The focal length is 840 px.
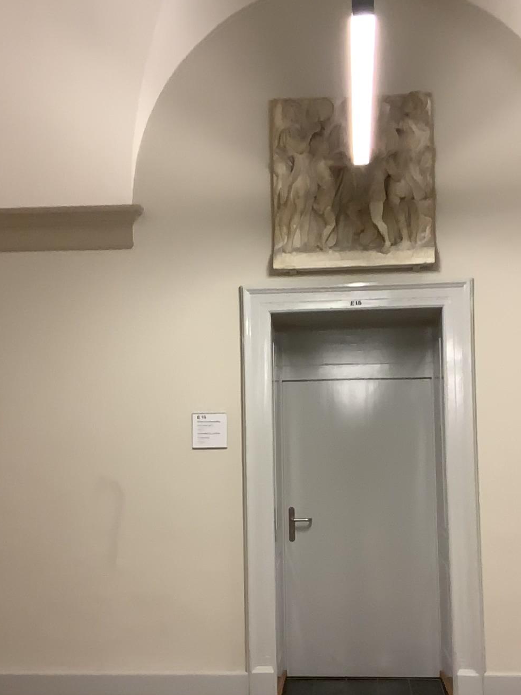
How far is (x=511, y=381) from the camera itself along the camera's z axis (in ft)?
16.0

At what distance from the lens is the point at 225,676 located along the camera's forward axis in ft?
16.0

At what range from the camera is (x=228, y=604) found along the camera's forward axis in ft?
16.2

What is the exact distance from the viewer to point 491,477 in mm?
4844

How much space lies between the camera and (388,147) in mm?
4338

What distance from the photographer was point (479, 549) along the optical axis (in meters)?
4.81

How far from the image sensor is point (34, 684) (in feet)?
16.3
